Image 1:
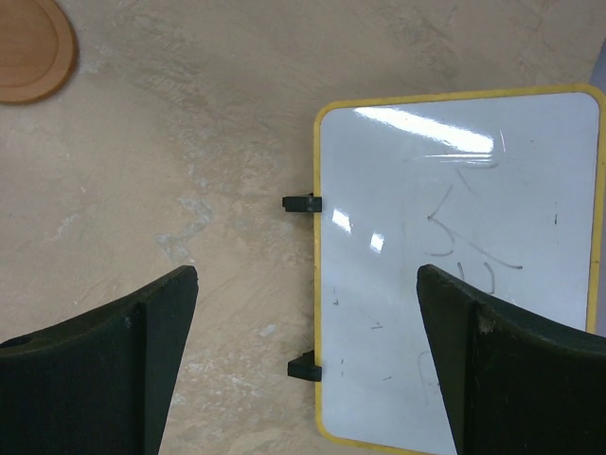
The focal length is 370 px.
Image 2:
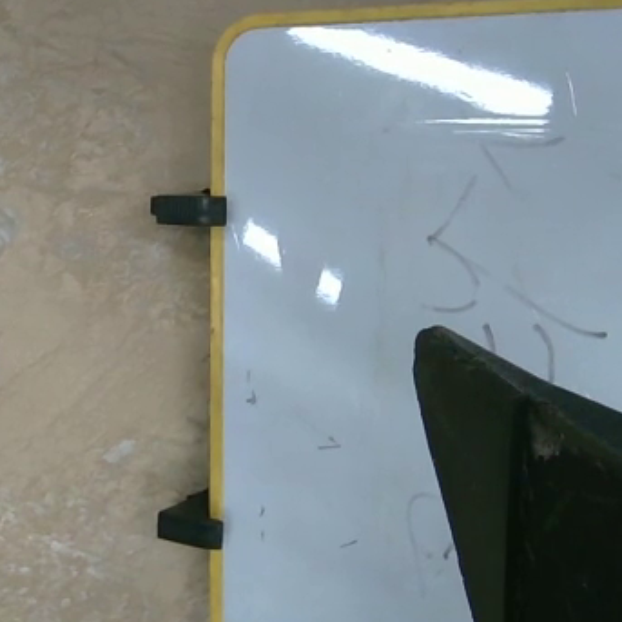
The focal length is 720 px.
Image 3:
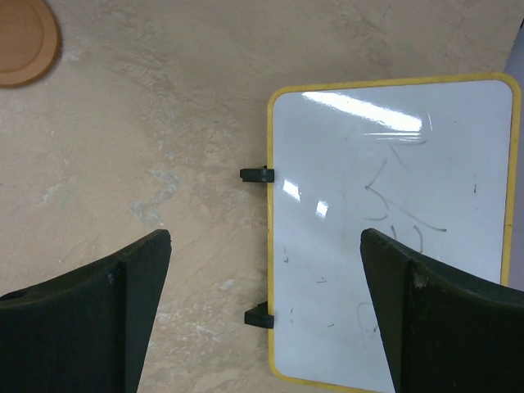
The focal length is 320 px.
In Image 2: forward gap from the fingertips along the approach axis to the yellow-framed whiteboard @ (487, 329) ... 3.2 inches.
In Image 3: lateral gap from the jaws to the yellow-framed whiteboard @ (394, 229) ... Right by 4.6 inches.
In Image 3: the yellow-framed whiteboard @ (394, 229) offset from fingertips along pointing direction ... 3.2 inches.
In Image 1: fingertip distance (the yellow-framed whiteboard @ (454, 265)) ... 7.2 inches.
